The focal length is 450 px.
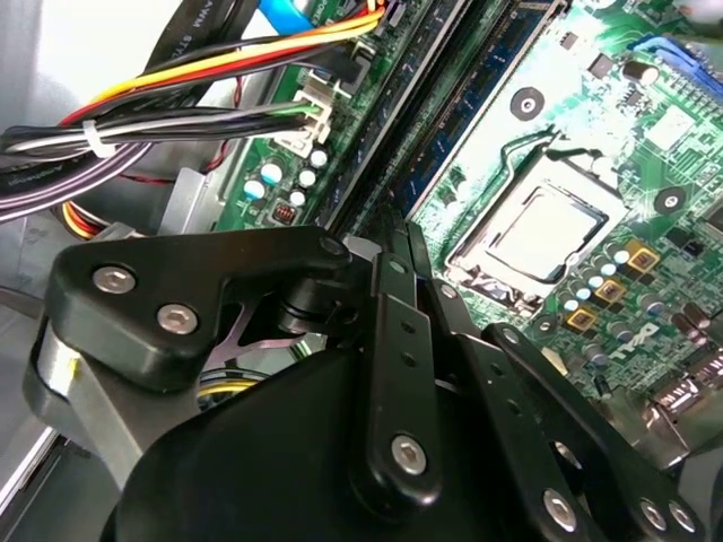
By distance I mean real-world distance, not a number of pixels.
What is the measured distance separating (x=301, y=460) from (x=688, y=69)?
0.545 feet

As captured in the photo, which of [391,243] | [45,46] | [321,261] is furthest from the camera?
[45,46]

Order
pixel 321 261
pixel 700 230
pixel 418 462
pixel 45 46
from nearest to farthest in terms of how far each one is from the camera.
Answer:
pixel 418 462 → pixel 321 261 → pixel 45 46 → pixel 700 230

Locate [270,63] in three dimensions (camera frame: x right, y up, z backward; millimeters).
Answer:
(-22, 50, -108)

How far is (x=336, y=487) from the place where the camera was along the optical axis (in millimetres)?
61

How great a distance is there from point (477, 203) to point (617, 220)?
0.186 ft

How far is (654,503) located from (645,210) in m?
0.136

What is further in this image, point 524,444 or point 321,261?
point 321,261

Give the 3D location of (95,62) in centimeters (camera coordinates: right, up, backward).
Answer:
(-10.1, 7.9, -16.9)

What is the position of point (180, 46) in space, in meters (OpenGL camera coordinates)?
(-0.042, 0.052, -0.104)

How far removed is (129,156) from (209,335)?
7.9 cm

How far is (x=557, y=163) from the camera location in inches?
6.58

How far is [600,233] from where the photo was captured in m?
0.182

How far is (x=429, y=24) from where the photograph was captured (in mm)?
136

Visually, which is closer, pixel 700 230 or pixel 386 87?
pixel 386 87

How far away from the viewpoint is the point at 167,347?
0.066m

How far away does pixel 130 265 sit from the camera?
3.00 inches

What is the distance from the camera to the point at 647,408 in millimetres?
233

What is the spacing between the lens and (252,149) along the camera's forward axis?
165 millimetres

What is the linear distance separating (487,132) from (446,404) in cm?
11.3

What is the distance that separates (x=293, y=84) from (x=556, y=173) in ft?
0.336

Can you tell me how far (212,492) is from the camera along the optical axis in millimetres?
53

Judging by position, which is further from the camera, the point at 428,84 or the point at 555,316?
the point at 555,316
